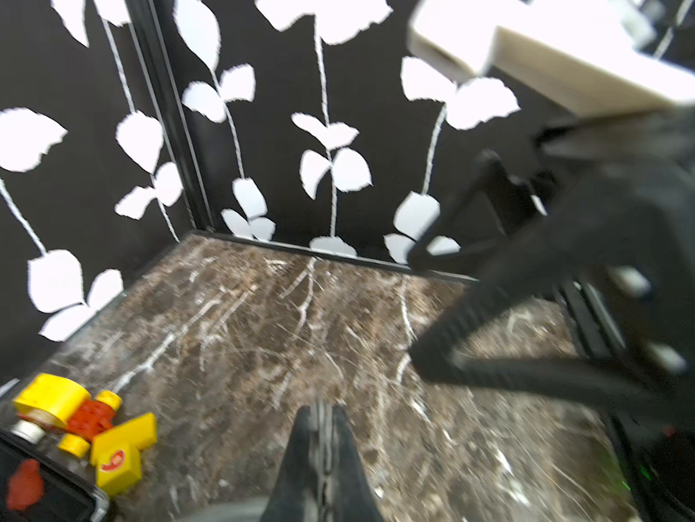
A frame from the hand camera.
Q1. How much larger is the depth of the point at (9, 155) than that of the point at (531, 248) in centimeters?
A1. The depth gap between the point at (531, 248) and the farther point at (9, 155) is 26 centimetres.

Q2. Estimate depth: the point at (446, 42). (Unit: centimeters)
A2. From the look of it, the point at (446, 42) is 10 centimetres from the camera.

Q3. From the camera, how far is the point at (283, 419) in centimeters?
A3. The point at (283, 419) has a depth from the camera of 34 centimetres.

